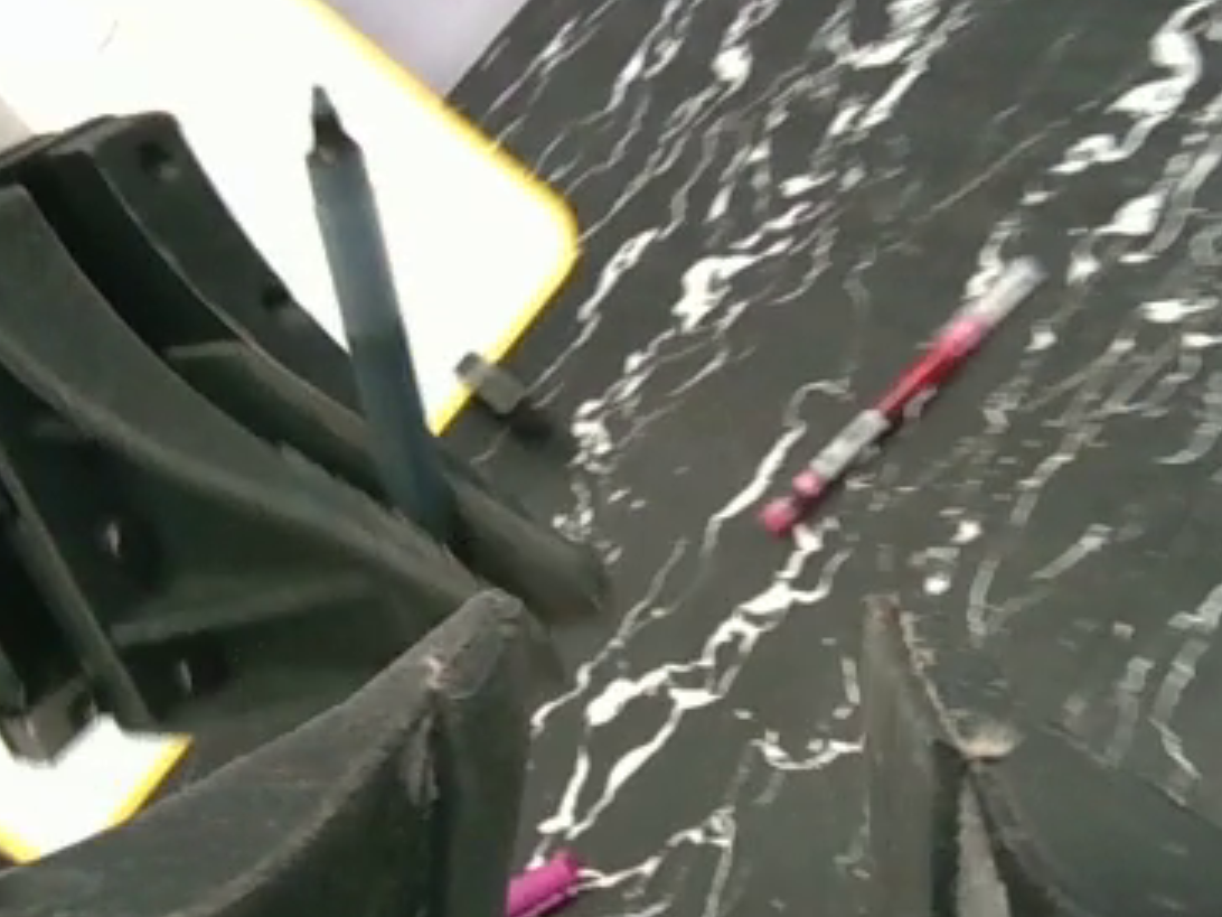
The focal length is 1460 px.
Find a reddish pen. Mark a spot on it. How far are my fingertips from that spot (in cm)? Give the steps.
Where the fingertips would meet: at (690, 624), depth: about 14.9 cm
Reddish pen: at (988, 310), depth: about 55.8 cm
Ahead = object depth - fingertip depth = 55.8 - 14.9 = 40.9 cm
Right of the fingertips: about 9.2 cm
Down from the fingertips: about -7.2 cm
Distance = sqrt(ahead^2 + right^2 + down^2) = sqrt(40.9^2 + 9.2^2 + (-7.2)^2) = 42.5 cm
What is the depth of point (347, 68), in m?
0.61
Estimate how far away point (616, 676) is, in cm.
54.7
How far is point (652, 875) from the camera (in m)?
0.49
